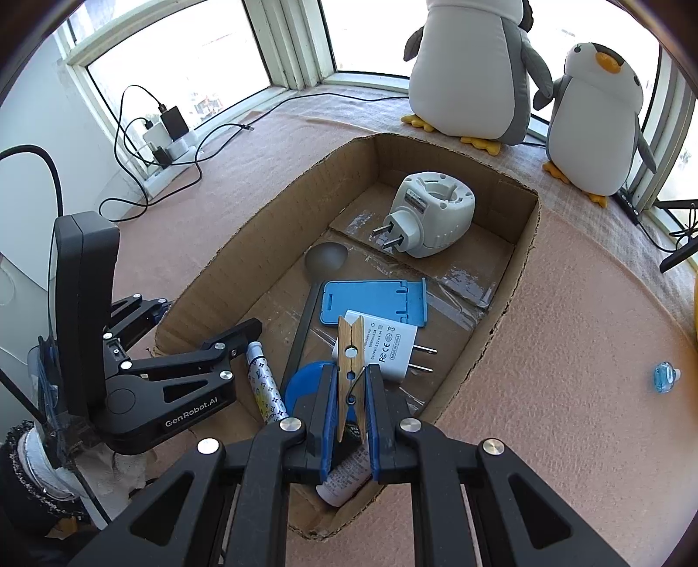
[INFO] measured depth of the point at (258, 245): 0.195 metres
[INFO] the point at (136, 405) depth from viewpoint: 0.092 metres
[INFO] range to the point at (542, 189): 0.239 metres
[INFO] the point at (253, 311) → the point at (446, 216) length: 0.165 metres
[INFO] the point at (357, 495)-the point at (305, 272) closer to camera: the point at (357, 495)
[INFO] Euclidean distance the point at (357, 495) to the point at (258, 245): 0.182 metres
